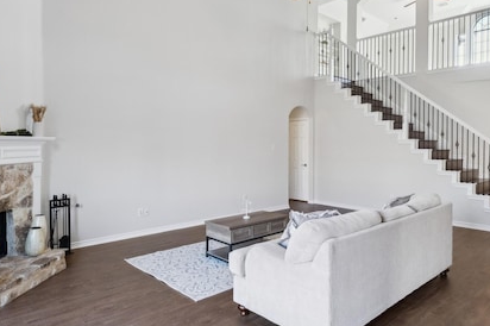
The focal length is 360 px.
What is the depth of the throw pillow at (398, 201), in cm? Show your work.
Opposite edges: (383, 208), (414, 194)
Actual span ~ 38.6 cm
Span in the image = sqrt((414 - 383)**2 + (208 - 194)**2) = 34 px
Depth = focal length * actual span / span in the image = 360 * 38.6 / 34 = 408.7 cm
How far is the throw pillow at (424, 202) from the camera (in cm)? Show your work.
Opposite edges: (407, 205), (440, 197)
Actual span ~ 36.5 cm
Span in the image = sqrt((440 - 407)**2 + (205 - 197)**2) = 34 px
Depth = focal length * actual span / span in the image = 360 * 36.5 / 34 = 386.5 cm
